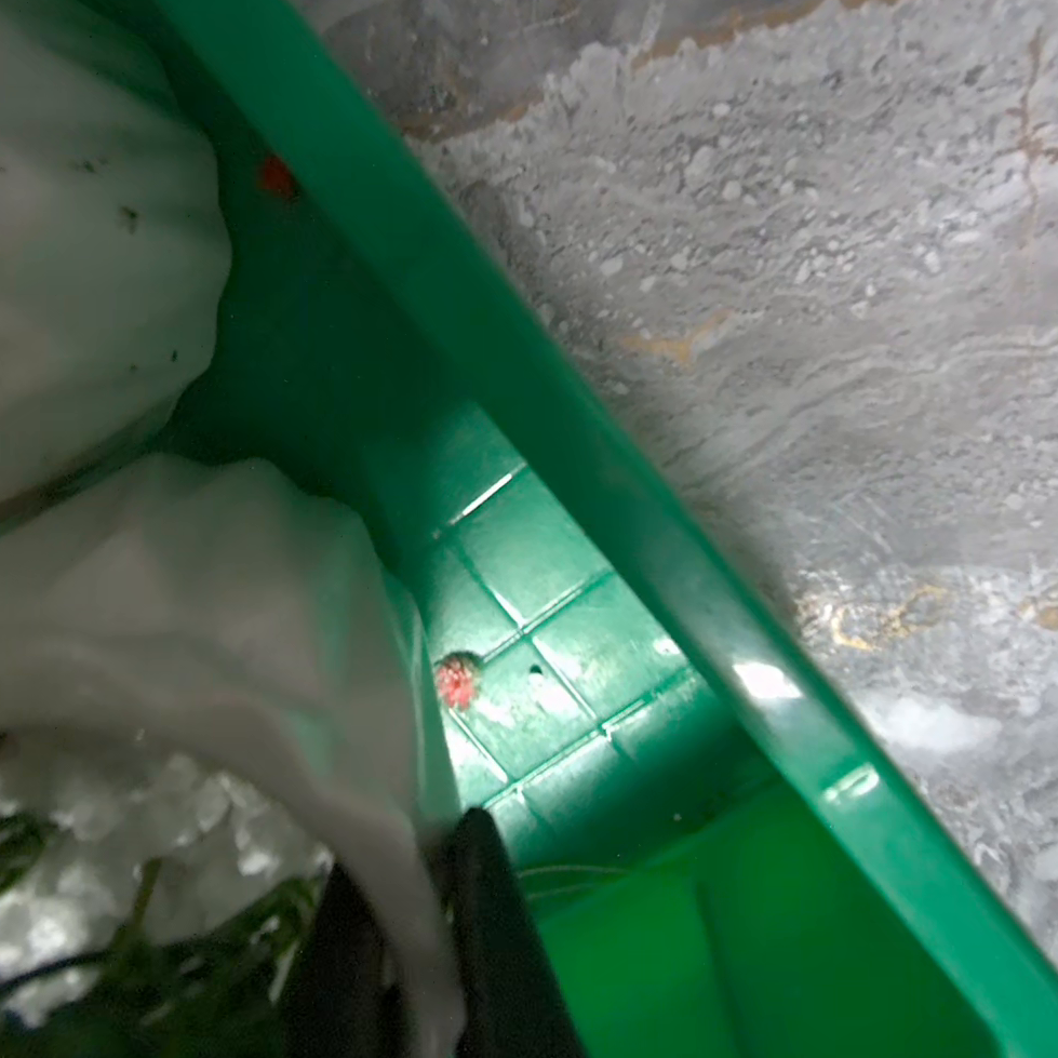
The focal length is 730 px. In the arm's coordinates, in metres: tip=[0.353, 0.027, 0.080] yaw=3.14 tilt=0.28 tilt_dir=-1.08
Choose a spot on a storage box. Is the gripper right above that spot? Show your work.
Storage box: at (538, 373)
Going straight down, the gripper lands at: (473, 622)
Gap right in the image ≈ 0.011 m
Gap up in the image ≈ 0.060 m
Image right, in the arm's axes = (cos(yaw), sin(yaw)) = (cos(3.14), sin(3.14)) = (-1.000, 0.002)
Image up, in the arm's axes = (-sin(yaw), cos(yaw)) = (-0.002, -1.000)
Move = gap right × image right + gap up × image up = 0.011 × (-1.000, 0.002) + 0.060 × (-0.002, -1.000) = (-0.011, -0.060) m
Goal = tip + move = (0.353, 0.027) + (-0.011, -0.060) = (0.342, -0.033) m
Distance to move = √((-0.011)² + (-0.060)²) = 0.061 m
Lined up (within 0.02 m)? 0.061 ≥ 0.02, so no
